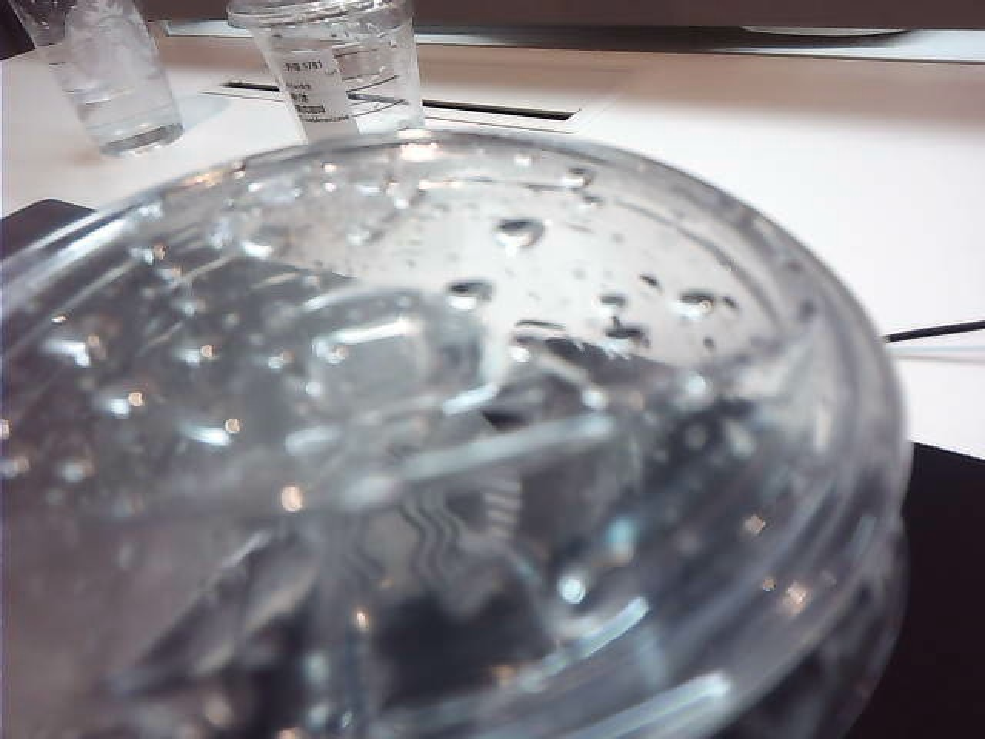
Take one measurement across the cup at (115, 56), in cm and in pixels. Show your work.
Physical span ≈ 7.1 cm
Edges: (63, 88), (150, 36)
Apparent span = √((150 − 63)² + (88 − 36)²) = 101 px
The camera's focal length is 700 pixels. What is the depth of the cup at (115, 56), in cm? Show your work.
Depth = focal length × physical span / apparent span = 700 × 7.1 / 101 = 49.2 cm
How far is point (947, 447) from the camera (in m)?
0.201
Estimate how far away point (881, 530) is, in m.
0.182
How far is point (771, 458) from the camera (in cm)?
20.8
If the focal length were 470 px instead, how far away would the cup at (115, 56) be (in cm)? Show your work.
Depth = focal length × physical span / apparent span = 470 × 7.1 / 101 = 33.0 cm
